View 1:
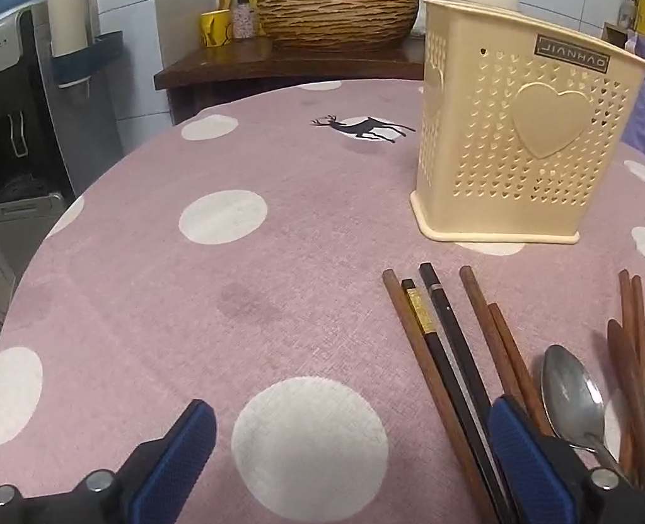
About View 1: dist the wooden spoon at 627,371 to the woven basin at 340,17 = 30.3 in
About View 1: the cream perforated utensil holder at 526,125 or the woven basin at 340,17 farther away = the woven basin
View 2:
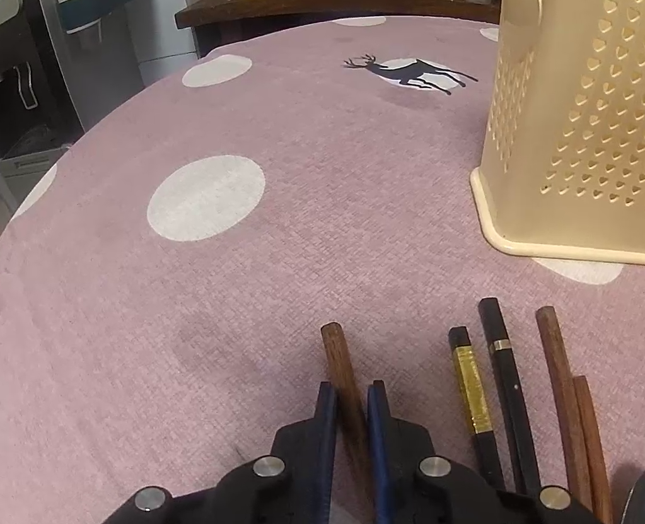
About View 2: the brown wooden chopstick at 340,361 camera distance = 5.2 in
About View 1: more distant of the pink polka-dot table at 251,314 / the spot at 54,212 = the spot at 54,212
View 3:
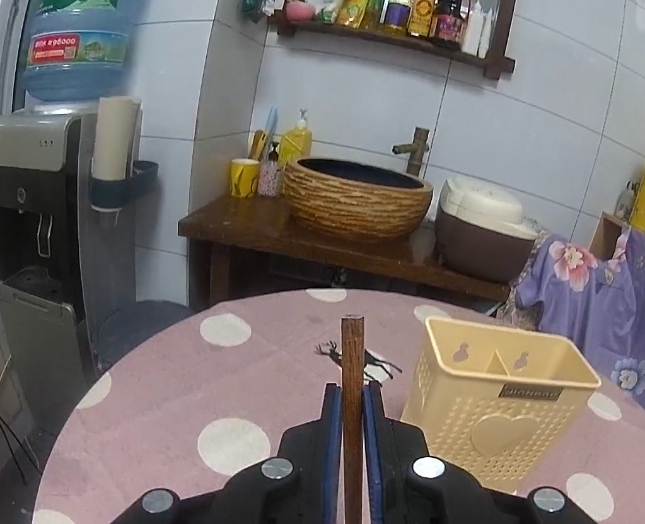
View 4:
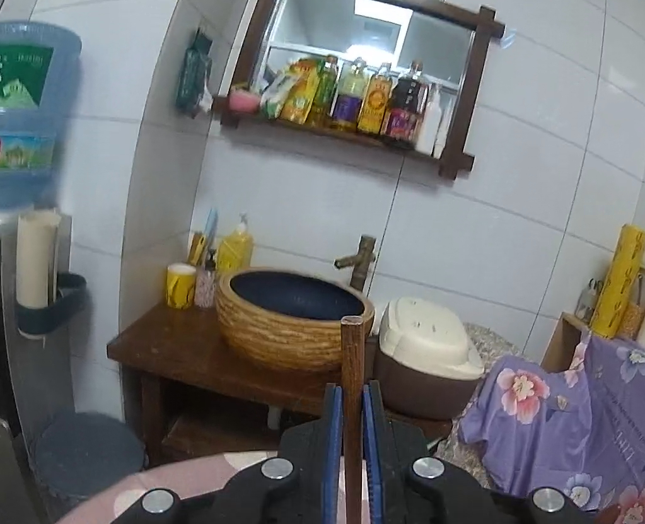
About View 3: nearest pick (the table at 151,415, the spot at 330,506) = the spot at 330,506
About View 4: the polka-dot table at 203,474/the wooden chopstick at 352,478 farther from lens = the polka-dot table
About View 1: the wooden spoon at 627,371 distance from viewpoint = 5.9 in
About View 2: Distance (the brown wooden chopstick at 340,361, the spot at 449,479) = 2.7 in
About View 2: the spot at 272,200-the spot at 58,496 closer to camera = the spot at 58,496
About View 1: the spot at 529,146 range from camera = 8.1 in
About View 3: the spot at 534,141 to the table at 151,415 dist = 50.7 in
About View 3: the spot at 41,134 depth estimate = 23.1 in
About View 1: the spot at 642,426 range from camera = 5.2 in
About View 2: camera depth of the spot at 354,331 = 5.6 in
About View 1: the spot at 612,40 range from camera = 33.9 in
